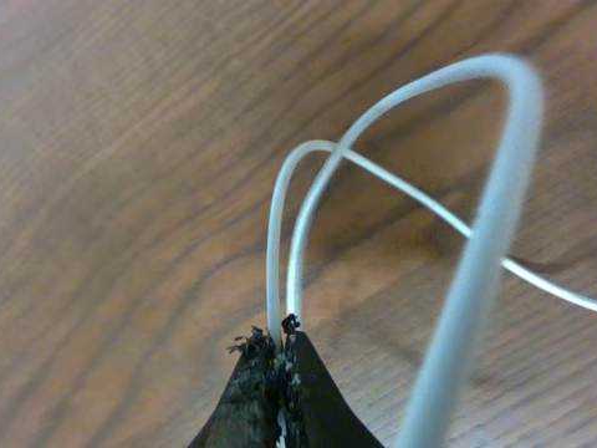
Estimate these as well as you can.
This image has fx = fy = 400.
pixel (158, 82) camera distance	189 mm.
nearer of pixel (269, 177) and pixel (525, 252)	Pixel (525, 252).
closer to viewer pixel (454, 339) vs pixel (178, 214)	Pixel (454, 339).
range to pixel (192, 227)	178 mm.
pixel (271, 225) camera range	168 mm.
